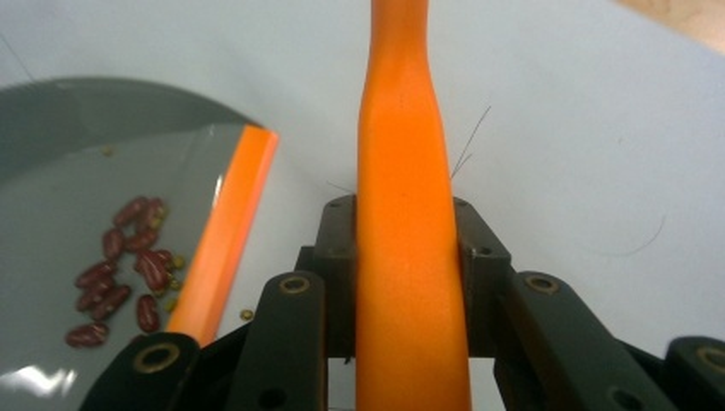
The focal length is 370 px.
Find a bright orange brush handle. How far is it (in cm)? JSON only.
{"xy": [407, 249], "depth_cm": 8.4}
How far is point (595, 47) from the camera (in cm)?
21.9
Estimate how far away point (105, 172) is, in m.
0.179
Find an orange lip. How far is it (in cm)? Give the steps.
Location: (224, 232)
Edge pixels: (205, 226), (245, 242)
Size in pixels = sqrt((245 - 205)^2 + (242 - 226)^2) = 43 px
True size: about 1.8 cm
Distance from the camera = focal length * true size / size in pixels = 370 * 1.8 / 43 = 15.5 cm
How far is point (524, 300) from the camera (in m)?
0.067
